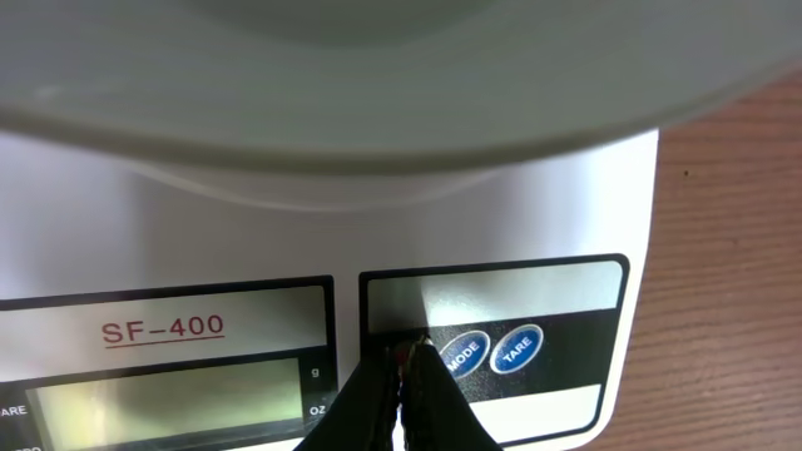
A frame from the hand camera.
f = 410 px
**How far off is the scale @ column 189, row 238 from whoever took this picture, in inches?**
approx. 3.1 inches

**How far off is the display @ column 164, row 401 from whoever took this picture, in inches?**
approx. 3.4 inches

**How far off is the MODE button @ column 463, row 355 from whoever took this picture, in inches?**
approx. 3.9 inches

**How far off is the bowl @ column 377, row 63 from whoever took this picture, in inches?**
approx. 3.3 inches

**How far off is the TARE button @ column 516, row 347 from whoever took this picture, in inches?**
approx. 4.0 inches

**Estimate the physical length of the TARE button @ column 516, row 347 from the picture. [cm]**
approx. 1.6 centimeters

